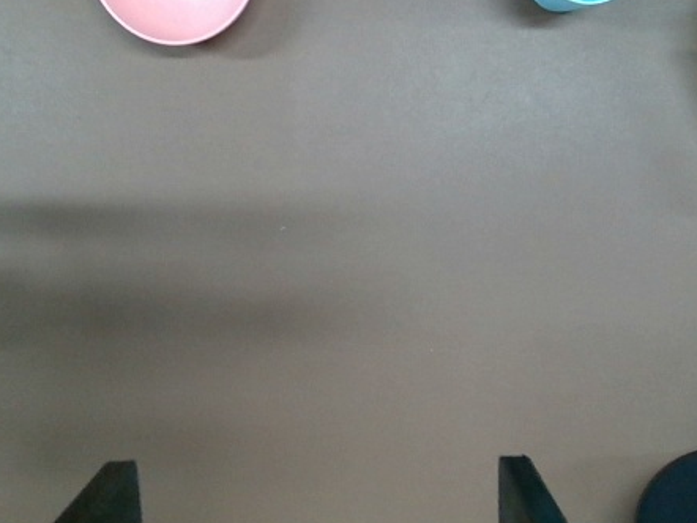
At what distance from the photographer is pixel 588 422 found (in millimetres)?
575

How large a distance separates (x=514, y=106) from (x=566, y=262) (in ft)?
0.481

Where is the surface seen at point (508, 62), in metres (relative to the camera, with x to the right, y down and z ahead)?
(0.136, -0.170, 0.511)

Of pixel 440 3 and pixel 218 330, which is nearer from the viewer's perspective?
pixel 440 3

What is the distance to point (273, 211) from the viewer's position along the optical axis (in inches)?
21.55

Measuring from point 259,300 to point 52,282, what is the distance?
0.637 ft

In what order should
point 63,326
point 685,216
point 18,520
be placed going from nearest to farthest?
point 685,216
point 63,326
point 18,520

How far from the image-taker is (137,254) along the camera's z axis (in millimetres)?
562

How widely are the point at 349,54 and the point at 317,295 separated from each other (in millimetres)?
215

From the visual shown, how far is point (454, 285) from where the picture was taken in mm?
553

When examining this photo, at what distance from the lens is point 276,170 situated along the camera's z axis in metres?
0.540

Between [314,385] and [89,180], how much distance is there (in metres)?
0.278

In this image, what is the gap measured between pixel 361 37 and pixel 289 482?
42.3 centimetres

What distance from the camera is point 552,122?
0.519 meters

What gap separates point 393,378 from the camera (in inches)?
22.63

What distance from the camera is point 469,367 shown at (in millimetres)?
569

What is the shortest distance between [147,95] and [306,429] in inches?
13.39

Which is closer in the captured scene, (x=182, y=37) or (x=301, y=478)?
(x=182, y=37)

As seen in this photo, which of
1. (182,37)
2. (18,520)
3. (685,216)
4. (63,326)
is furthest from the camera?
(18,520)

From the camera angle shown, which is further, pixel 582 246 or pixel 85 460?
pixel 85 460

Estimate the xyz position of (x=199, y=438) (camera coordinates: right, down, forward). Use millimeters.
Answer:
(-144, 172, 598)

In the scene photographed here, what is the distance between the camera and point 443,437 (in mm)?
585

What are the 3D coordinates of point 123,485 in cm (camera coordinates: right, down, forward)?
(-5.1, 5.1, 14.1)
